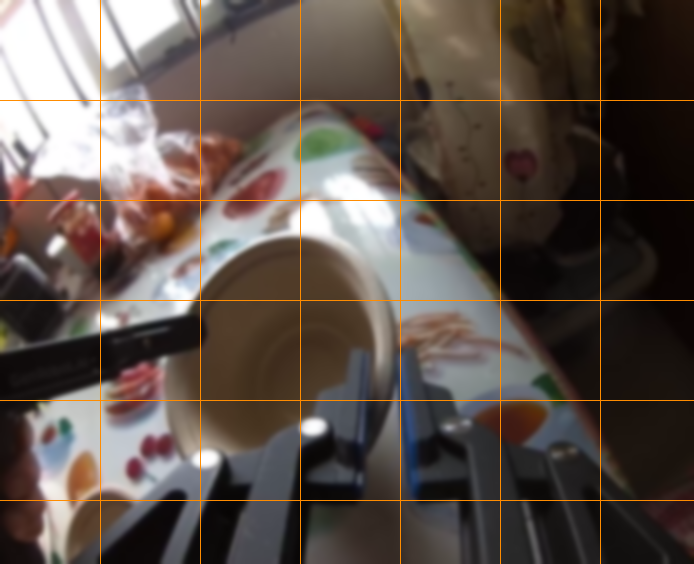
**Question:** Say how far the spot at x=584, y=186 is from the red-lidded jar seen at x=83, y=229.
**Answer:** About 29.2 in

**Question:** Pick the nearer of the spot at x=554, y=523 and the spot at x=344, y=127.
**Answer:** The spot at x=554, y=523

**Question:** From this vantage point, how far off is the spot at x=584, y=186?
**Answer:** About 16.5 in

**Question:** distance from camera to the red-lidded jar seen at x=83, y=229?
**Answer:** About 15.3 in

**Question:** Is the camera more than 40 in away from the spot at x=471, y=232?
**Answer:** No

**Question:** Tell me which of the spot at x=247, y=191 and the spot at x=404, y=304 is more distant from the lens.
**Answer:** The spot at x=247, y=191

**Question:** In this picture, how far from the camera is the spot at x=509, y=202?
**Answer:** About 15.5 in

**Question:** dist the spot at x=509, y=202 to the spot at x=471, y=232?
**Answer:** About 2.8 in

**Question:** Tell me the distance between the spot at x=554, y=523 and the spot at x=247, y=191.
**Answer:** About 17.4 in

